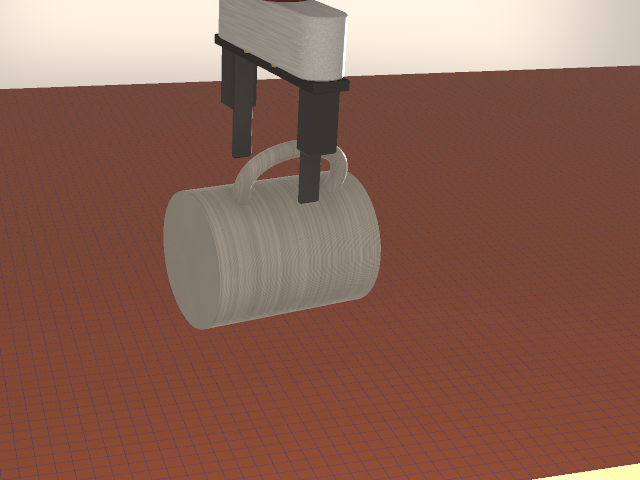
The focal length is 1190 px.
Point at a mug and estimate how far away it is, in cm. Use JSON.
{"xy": [270, 243], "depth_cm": 66.7}
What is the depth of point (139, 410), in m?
2.54
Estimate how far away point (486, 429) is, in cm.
253.2
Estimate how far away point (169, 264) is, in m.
0.72
